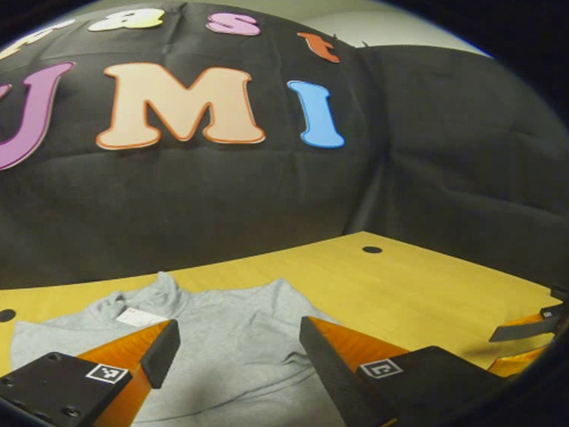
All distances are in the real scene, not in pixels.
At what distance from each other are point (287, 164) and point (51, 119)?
22.90 inches

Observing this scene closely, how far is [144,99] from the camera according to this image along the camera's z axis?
410mm

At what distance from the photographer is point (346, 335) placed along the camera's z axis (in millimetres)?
113

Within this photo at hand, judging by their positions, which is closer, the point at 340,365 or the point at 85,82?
the point at 340,365

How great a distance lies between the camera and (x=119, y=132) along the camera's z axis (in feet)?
1.29

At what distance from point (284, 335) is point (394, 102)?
856 mm

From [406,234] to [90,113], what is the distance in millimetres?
971

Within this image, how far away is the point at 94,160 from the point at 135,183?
0.11m

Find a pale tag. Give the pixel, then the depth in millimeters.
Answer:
(138, 316), 308 millimeters

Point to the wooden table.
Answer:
(419,290)

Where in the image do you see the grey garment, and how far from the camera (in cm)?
[222, 350], 25.5 cm

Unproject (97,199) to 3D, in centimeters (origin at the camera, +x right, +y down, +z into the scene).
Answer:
(-38.8, -4.5, 39.9)

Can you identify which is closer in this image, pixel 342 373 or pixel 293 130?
pixel 342 373

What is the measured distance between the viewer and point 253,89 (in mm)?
540

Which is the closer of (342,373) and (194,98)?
(342,373)

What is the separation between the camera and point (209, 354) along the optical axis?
0.24m

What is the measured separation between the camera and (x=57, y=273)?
0.35m

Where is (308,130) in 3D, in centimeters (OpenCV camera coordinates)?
(7.1, -24.8, 60.7)

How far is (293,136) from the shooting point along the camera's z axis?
0.60m

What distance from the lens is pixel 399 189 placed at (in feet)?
2.45
